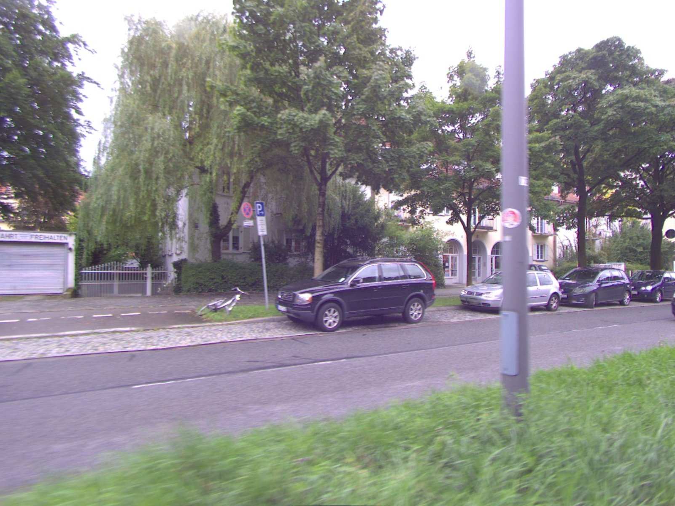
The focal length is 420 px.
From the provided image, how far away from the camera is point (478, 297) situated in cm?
1397

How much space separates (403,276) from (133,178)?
10.3 meters

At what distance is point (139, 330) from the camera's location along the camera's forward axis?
378 inches

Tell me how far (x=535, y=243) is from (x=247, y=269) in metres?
27.6

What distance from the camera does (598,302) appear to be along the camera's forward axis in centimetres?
1716

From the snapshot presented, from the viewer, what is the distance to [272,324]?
34.3ft

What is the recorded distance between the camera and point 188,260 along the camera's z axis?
61.6 ft

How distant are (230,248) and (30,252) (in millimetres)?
8865

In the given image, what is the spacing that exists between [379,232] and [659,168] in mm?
20199

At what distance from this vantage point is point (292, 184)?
19113 mm

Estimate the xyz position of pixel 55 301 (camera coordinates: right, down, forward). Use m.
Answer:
(-9.27, 1.52, 13.69)

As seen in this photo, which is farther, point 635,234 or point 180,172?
point 635,234

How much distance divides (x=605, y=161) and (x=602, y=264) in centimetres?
1458

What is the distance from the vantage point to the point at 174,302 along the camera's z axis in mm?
13778

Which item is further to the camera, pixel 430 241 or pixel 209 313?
pixel 430 241

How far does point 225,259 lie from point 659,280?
20475 millimetres

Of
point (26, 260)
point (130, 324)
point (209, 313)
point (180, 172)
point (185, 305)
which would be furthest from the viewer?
point (26, 260)

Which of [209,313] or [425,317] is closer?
[209,313]

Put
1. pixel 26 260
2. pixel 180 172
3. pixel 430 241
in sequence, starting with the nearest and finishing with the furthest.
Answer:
pixel 180 172, pixel 26 260, pixel 430 241

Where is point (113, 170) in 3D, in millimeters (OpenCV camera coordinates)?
(-8088, -2841, 15077)

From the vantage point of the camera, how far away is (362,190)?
2191 centimetres

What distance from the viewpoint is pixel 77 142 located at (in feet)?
69.5

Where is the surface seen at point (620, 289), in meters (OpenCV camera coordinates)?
(12.25, 1.52, 17.88)
